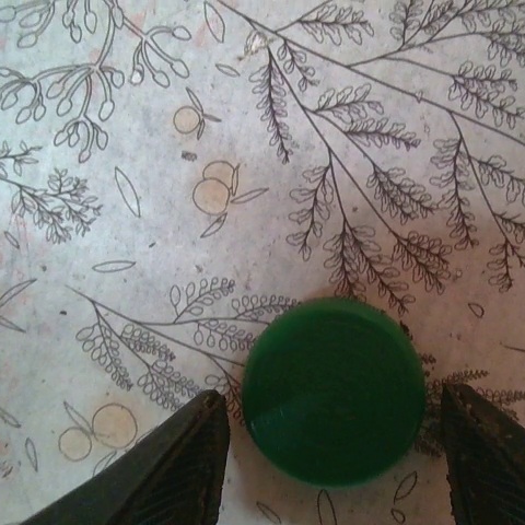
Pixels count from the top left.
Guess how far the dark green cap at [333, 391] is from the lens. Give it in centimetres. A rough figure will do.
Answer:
9 centimetres
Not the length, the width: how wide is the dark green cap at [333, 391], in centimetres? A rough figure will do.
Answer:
4 centimetres
